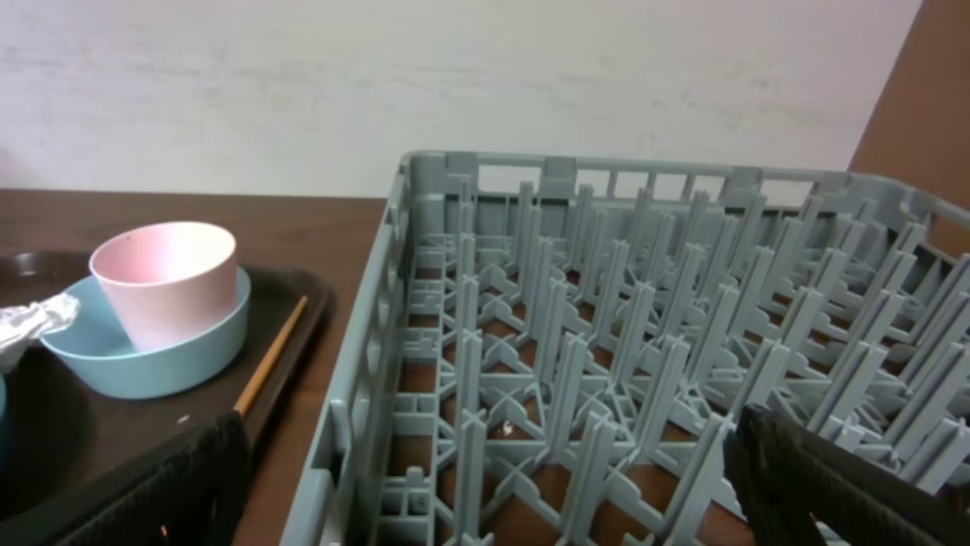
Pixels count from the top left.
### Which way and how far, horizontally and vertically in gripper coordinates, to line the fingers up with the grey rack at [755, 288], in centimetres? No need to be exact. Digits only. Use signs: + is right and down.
20, 9

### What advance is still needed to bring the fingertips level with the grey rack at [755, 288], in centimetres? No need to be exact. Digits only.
25

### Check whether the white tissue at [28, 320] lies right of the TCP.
no

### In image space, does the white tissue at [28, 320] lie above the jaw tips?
yes

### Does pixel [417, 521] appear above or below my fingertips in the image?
below

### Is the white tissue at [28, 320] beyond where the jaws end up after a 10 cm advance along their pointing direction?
yes

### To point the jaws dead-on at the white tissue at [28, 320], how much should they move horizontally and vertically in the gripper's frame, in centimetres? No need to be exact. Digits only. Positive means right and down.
-26, 7

